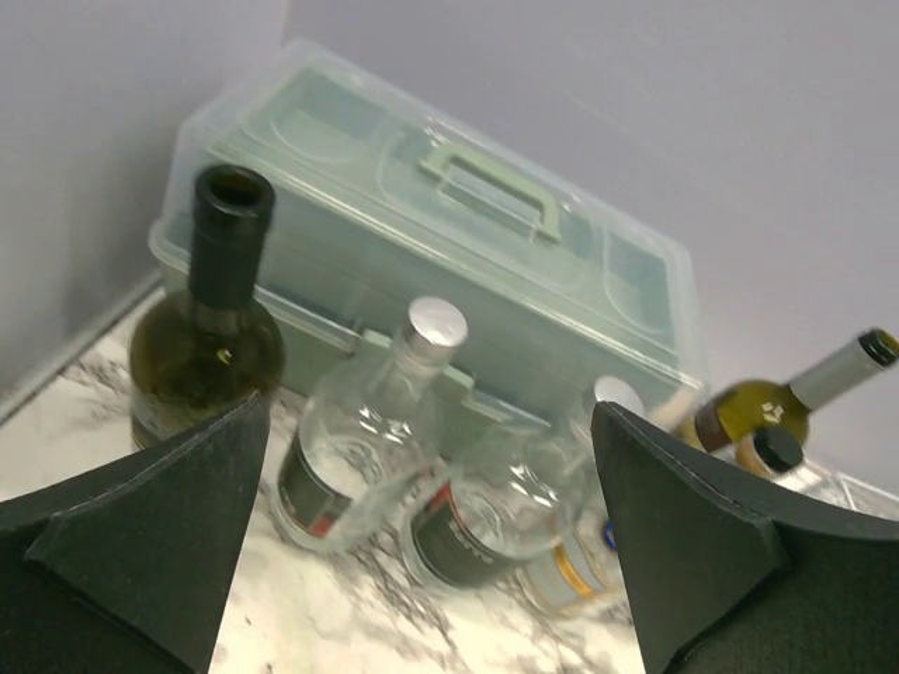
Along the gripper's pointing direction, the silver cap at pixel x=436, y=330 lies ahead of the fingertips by 105 mm.
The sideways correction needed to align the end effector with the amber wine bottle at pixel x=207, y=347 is 108 mm left.
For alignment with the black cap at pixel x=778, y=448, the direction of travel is right.
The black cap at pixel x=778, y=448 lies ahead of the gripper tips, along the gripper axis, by 74 mm.
